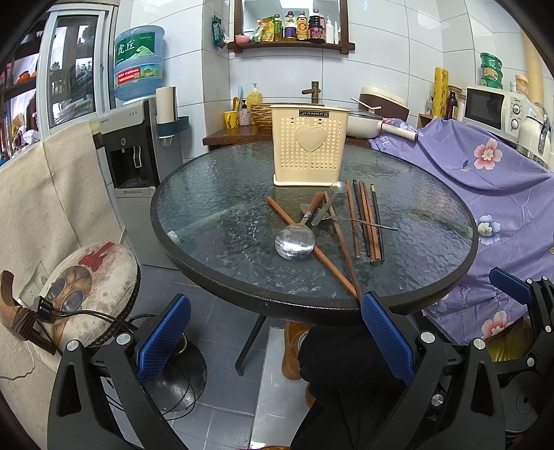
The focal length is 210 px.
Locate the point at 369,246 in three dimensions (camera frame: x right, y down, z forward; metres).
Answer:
(0.118, 0.018, 0.254)

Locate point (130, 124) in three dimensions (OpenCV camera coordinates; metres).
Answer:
(-0.633, -0.467, 0.664)

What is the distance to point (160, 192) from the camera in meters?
0.407

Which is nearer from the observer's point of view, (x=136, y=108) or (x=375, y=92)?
(x=136, y=108)

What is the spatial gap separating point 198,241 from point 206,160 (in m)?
0.398

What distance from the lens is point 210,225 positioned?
0.998 feet

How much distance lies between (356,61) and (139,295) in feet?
6.268

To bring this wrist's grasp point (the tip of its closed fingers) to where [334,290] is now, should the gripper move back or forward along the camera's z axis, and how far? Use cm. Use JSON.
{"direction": "forward", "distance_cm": 7.5}

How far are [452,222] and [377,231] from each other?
0.199 metres

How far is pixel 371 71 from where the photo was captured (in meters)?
0.949

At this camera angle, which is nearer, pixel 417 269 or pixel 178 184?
pixel 417 269

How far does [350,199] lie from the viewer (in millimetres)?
351

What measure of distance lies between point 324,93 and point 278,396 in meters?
1.587

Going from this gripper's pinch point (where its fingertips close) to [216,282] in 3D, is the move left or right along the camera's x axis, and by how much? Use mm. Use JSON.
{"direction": "left", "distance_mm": 63}

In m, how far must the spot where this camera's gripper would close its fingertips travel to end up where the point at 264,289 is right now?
0.076

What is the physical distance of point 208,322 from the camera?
2.941 feet

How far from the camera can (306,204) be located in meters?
0.335

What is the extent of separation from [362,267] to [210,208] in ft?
0.836

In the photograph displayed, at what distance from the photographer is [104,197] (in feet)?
2.673

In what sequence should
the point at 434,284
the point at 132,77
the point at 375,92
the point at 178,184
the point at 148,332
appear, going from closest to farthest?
the point at 148,332 → the point at 434,284 → the point at 178,184 → the point at 132,77 → the point at 375,92

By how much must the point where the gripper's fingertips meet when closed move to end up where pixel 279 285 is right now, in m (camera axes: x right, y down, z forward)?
(0.003, 0.019, 0.083)

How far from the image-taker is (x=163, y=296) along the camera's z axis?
3.275ft

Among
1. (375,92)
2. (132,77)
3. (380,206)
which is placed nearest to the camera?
(380,206)

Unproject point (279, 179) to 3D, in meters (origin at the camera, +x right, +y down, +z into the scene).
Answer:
(0.005, -0.103, 0.402)

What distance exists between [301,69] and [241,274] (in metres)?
1.331

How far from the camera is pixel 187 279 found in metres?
1.104

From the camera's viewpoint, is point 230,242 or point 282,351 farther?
point 282,351
